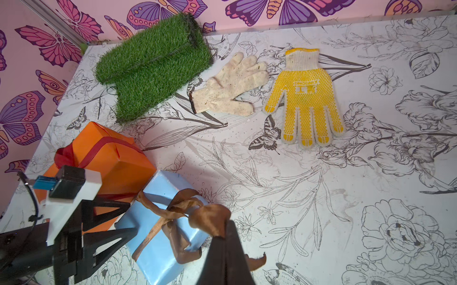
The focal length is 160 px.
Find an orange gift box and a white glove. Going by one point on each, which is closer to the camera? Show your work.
Orange gift box: pixel (126, 169), depth ≈ 32.9 cm
White glove: pixel (243, 75), depth ≈ 40.8 cm
Comparison: 32.9 < 40.8
Answer: orange gift box
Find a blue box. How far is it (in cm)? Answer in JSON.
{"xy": [159, 266], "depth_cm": 25.8}
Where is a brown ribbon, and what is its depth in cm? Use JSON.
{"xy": [215, 219], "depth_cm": 9.1}
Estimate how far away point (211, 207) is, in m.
0.098
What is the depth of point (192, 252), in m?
0.275
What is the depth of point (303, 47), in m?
0.407
